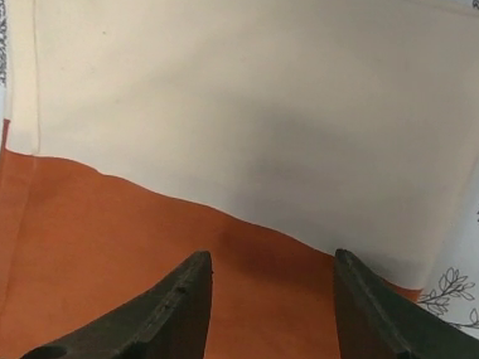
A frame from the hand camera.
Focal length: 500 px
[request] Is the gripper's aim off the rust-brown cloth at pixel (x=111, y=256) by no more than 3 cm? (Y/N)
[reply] N
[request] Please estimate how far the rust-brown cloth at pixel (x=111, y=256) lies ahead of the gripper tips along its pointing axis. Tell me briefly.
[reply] Roughly 2 cm ahead of the tips.
